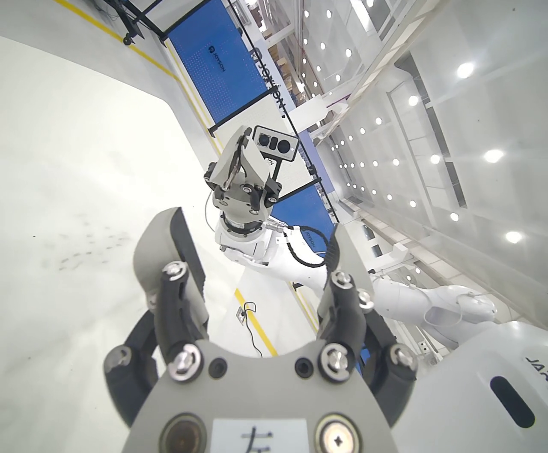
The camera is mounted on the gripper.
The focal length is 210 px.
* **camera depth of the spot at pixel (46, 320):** 0.19 m
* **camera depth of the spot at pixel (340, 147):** 6.51 m
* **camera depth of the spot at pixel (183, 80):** 2.76 m
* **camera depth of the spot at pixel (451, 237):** 4.58 m
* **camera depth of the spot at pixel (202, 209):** 0.57 m
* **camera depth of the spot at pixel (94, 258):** 0.26 m
